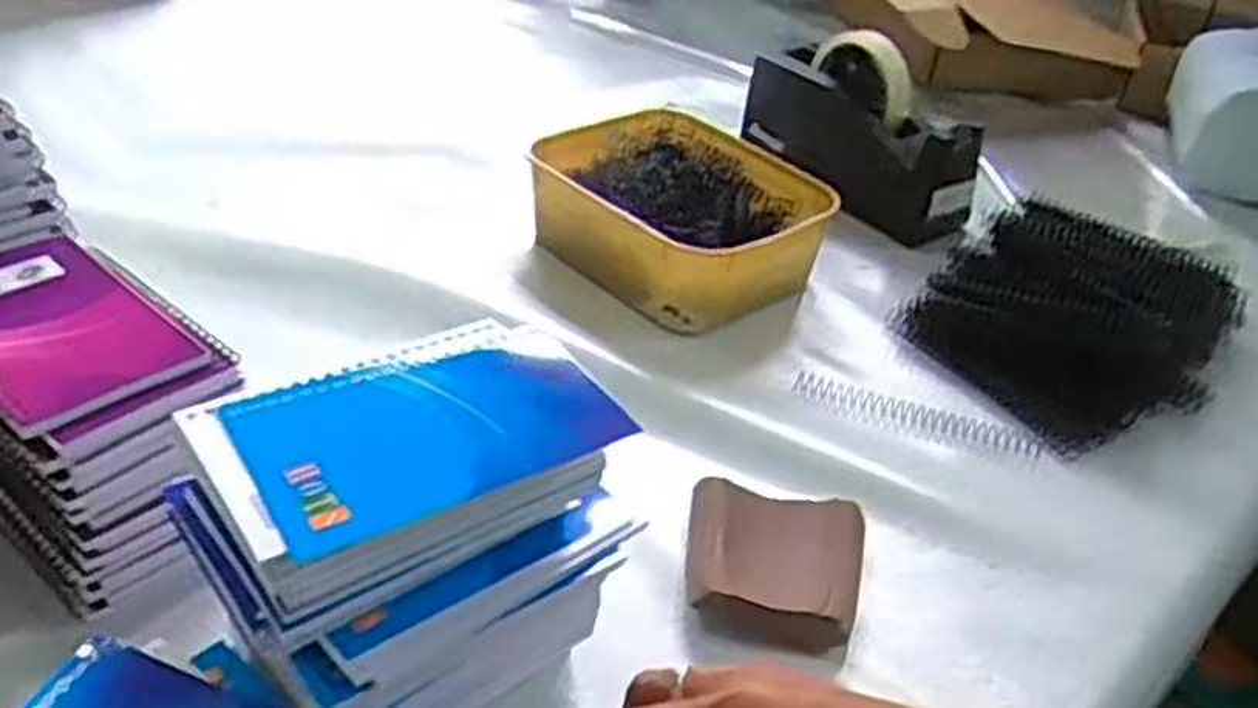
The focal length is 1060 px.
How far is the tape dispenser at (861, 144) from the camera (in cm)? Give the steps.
Opposite edges: (753, 61), (971, 205)
Actual span ≈ 20.8 cm
Span in pixels = sqrt((971 - 753)^2 + (205 - 61)^2) = 261 px
Distance from the camera = focal length * actual span / span in pixels = 1060 * 20.8 / 261 = 84.5 cm
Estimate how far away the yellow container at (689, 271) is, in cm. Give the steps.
Opposite edges: (531, 145), (804, 289)
Actual span ≈ 22.0 cm
Span in pixels = sqrt((804 - 531)^2 + (289 - 145)^2) = 309 px
Distance from the camera = focal length * actual span / span in pixels = 1060 * 22.0 / 309 = 75.5 cm
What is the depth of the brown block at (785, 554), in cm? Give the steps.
Opposite edges: (685, 550), (860, 583)
Actual span ≈ 8.8 cm
Span in pixels = sqrt((860 - 685)^2 + (583 - 550)^2) = 178 px
Distance from the camera = focal length * actual span / span in pixels = 1060 * 8.8 / 178 = 52.4 cm
